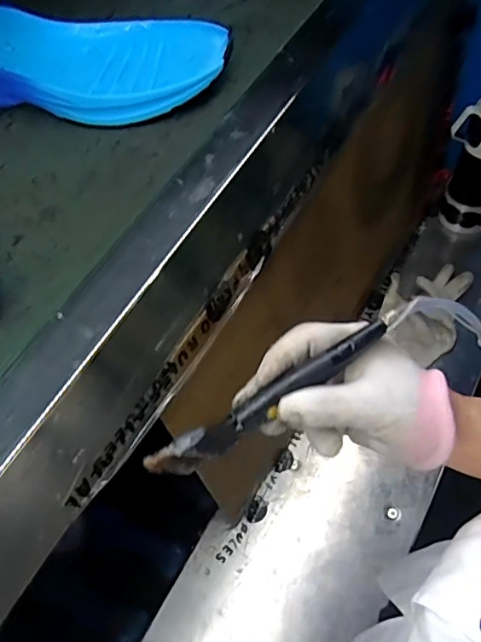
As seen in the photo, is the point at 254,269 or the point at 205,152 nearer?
the point at 205,152

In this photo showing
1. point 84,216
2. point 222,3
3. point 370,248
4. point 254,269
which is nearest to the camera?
point 84,216

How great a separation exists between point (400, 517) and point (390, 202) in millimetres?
455

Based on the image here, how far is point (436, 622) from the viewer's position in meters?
0.278

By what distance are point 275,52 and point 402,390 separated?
31.1 cm

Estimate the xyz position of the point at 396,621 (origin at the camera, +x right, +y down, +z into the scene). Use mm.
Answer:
(126, 241, 397)

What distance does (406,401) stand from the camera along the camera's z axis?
29.7 cm

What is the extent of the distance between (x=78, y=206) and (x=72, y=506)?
0.207 meters

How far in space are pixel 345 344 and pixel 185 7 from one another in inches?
15.74

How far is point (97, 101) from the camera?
17.09 inches

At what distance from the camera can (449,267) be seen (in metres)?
0.809

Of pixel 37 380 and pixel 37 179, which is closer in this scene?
pixel 37 380

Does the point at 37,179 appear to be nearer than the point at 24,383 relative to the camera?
No

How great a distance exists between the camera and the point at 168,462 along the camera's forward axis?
0.904ft

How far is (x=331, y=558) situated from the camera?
61.4 cm

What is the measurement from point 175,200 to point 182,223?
0.023m

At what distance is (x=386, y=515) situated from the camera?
637 millimetres

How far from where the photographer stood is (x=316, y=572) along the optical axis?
0.606 meters

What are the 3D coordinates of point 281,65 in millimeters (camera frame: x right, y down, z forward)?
(36, -208, 468)

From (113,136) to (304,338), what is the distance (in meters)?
0.242

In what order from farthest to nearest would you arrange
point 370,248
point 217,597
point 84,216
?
point 370,248 > point 217,597 > point 84,216

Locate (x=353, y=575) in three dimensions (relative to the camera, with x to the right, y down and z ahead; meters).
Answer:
(0.135, 0.302, 0.599)

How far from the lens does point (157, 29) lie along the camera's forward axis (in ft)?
1.549
